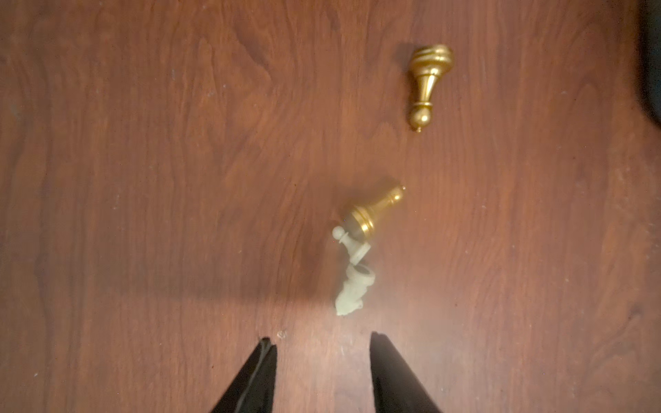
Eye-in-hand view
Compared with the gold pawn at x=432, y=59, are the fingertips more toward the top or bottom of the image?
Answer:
Bottom.
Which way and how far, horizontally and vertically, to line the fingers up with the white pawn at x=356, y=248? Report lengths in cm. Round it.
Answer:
Right: 2 cm, then up: 0 cm.
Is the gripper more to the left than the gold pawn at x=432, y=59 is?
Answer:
Yes.
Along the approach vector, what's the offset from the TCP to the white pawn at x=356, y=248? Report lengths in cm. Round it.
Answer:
About 5 cm.
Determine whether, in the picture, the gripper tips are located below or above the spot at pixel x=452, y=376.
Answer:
Above.
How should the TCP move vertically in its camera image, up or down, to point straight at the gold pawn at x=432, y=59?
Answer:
Up.
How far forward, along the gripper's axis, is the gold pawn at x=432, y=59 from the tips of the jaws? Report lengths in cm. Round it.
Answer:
About 10 cm.
